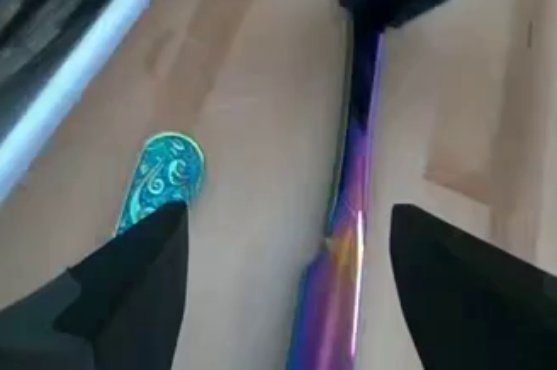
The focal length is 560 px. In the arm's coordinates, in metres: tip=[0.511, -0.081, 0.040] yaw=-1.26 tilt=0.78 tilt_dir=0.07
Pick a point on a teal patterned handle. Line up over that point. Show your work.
Teal patterned handle: at (155, 184)
Where the gripper would land: (239, 271)
Error right in the image ≈ -0.026 m
Error up in the image ≈ 0.022 m
Image right, in the arm's axes = (cos(yaw), sin(yaw)) = (cos(-1.26), sin(-1.26)) = (0.306, -0.952)
Image up, in the arm's axes = (-sin(yaw), cos(yaw)) = (0.952, 0.306)
Move = error right × image right + error up × image up = -0.026 × (0.306, -0.952) + 0.022 × (0.952, 0.306) = (0.013, 0.031) m
Target = tip + move = (0.511, -0.081) + (0.013, 0.031) = (0.524, -0.050) m
Length of the move = √(0.013² + 0.031²) = 0.034 m
Already lined up (within 0.02 m)? 0.034 ≥ 0.02, so no
